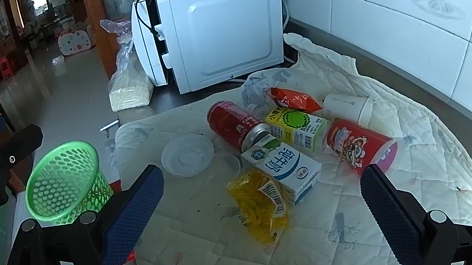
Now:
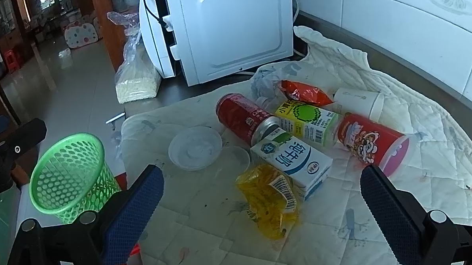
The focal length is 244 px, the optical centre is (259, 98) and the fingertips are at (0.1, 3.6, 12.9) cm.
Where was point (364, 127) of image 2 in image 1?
[352, 132]
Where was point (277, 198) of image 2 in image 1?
[267, 203]
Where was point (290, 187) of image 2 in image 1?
[279, 192]
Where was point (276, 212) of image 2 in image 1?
[266, 216]
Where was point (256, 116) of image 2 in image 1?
[246, 123]
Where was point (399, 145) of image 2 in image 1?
[387, 149]
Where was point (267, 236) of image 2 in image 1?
[258, 240]
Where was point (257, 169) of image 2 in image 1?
[247, 175]
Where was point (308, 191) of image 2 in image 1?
[297, 196]
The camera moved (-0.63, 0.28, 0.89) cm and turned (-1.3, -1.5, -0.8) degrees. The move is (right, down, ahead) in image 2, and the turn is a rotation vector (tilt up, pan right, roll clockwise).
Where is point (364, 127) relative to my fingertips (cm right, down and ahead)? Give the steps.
Same point in image 1: (352, 132)
Lens distortion: small
Without the rotation = (352, 132) rotated by (1.3, 1.5, 0.8) degrees = (359, 128)
Shift in x = 359 − 364 = -5 px, too small to triangulate
Depth by eye ≈ 34.5 cm
Right of the camera ≈ 16.0 cm
Down from the camera ≈ 4.3 cm
Offset = (right, down, depth) − fingertips = (16.0, 4.3, 34.5) − (0.1, 3.6, 12.9) = (15.9, 0.7, 21.6) cm
Between the fingers? no
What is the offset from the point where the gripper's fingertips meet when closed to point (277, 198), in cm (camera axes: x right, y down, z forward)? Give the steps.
Same point in image 1: (267, 203)
Lens distortion: small
Without the rotation = (267, 203) rotated by (1.3, 1.5, 0.8) degrees = (272, 197)
Shift in x = 272 − 277 = -5 px, too small to triangulate
Depth by eye ≈ 26.9 cm
Right of the camera ≈ 2.1 cm
Down from the camera ≈ 11.8 cm
Offset = (right, down, depth) − fingertips = (2.1, 11.8, 26.9) − (0.1, 3.6, 12.9) = (2.0, 8.2, 14.0) cm
Between the fingers? no
